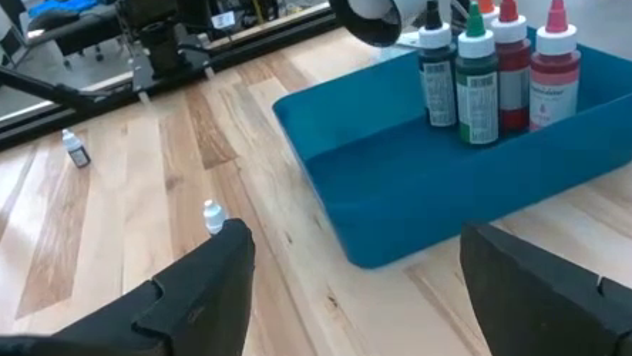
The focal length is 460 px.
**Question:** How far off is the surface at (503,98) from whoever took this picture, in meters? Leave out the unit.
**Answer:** 0.39

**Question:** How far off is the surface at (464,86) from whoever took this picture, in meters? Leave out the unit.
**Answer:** 0.38

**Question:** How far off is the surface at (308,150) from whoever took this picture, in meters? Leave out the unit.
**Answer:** 0.45

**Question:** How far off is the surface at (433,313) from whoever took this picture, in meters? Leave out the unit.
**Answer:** 0.29

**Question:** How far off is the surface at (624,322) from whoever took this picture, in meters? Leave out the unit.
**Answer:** 0.06

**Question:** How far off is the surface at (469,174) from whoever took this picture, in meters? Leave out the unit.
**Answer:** 0.30

